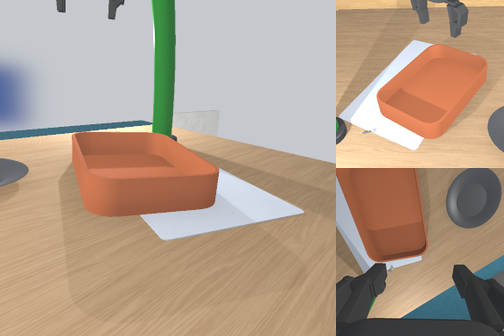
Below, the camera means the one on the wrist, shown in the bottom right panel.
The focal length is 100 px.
What depth does the camera see the plate located at (473, 197) at? A rough figure will do.
Answer:
Approximately 13 inches
Distance of the bolt located at (391, 270) relative to the bin located at (386, 211)? A rough figure will do.
Answer:
Approximately 9 inches
Judging from the image, how far is the plate located at (473, 197) from pixel (471, 244)? A rough figure will do.
Answer:
Approximately 6 inches
Seen from the camera, which is farther off, the bolt located at (391, 270) or the bin located at (386, 211)?
Answer:
The bolt
